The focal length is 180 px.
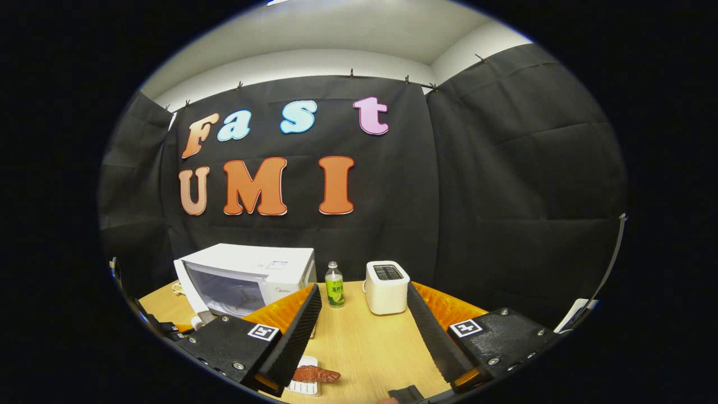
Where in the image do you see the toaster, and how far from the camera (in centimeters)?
[386, 288], 48.2 centimeters

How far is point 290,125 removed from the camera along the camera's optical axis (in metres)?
0.777

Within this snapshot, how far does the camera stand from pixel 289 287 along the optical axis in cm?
32.8

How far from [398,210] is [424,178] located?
0.245 m

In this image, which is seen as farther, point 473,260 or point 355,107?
point 355,107

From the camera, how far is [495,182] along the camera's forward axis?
24.76 inches

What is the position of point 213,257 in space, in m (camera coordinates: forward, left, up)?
(0.415, 0.478, -0.188)

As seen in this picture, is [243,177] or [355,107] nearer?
[243,177]

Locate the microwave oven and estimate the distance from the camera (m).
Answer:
[253,275], 0.347 m

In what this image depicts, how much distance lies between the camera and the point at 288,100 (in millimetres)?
779

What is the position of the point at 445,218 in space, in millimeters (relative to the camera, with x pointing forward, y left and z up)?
(927, -476, -79)

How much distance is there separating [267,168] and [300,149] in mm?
191

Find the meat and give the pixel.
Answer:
(316,375)

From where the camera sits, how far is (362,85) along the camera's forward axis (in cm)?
84.8

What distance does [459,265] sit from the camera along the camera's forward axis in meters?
0.792

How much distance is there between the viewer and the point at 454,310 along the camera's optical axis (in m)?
0.089

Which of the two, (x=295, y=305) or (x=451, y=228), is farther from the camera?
(x=451, y=228)

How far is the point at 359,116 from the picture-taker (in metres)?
0.847

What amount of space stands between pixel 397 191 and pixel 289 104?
0.799 meters

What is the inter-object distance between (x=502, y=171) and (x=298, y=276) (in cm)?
87.0

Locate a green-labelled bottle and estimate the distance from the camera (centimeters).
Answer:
[333,284], 54.3 centimeters
